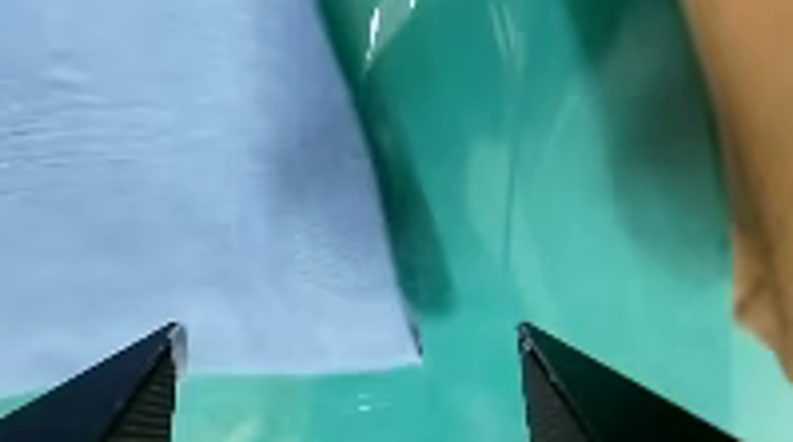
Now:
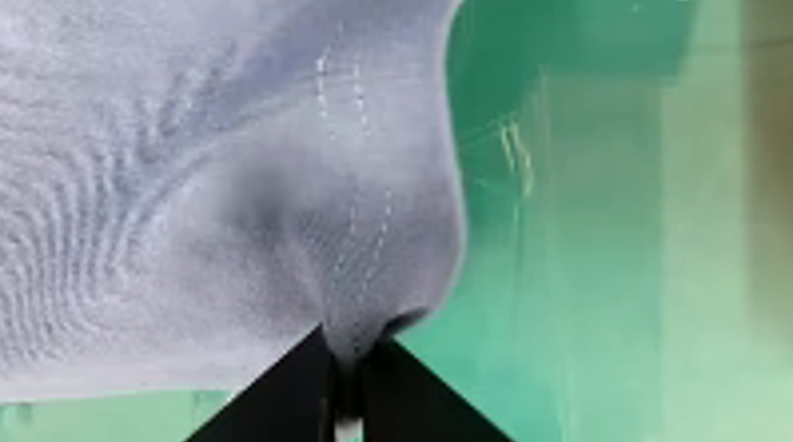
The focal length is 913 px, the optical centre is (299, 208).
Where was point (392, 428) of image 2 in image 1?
on the gripper
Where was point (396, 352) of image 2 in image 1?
on the gripper
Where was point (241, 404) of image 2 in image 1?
on the gripper
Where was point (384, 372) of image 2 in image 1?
on the gripper
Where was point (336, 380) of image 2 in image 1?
on the gripper
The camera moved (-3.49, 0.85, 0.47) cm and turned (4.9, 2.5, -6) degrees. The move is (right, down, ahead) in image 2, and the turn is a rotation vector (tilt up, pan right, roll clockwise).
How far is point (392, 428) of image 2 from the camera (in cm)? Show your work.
In image 1: it moves with the camera, so can't triangulate
Depth by eye ≈ 12.5 cm
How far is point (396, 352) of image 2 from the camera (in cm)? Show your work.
In image 1: it moves with the camera, so can't triangulate
Depth by eye ≈ 15.1 cm
